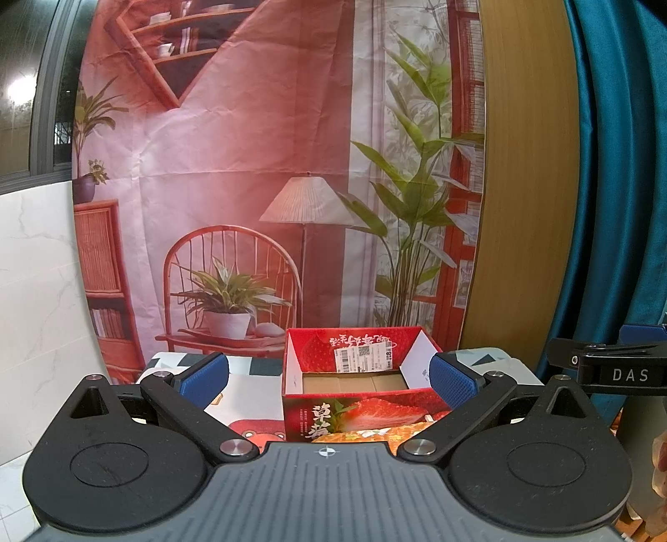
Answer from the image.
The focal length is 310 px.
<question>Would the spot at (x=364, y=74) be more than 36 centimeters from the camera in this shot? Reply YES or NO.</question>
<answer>YES</answer>
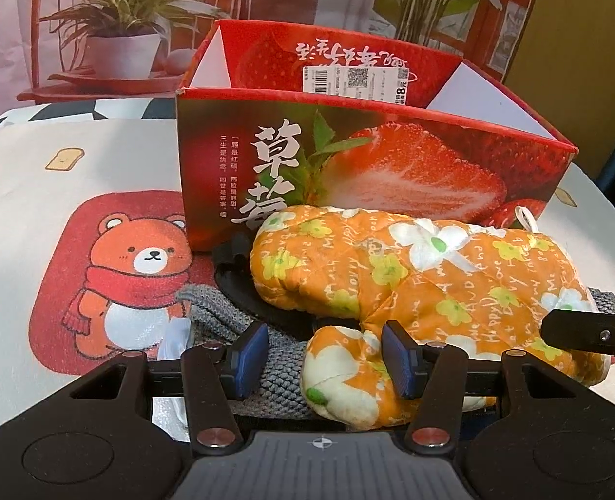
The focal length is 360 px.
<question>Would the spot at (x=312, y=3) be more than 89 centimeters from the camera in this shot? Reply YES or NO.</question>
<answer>NO</answer>
